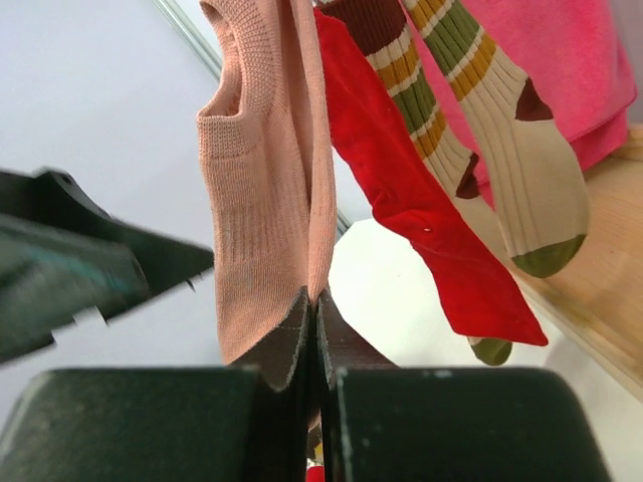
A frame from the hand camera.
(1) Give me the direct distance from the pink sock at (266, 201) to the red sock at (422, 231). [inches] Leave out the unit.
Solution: 4.8
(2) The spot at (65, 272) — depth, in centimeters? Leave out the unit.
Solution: 13.2
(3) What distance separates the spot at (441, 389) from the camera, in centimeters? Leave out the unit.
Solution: 3.3
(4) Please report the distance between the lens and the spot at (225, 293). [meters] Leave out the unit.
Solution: 0.145
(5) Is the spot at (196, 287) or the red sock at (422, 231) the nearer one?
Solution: red sock at (422, 231)
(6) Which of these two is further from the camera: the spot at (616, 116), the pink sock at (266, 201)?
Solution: spot at (616, 116)
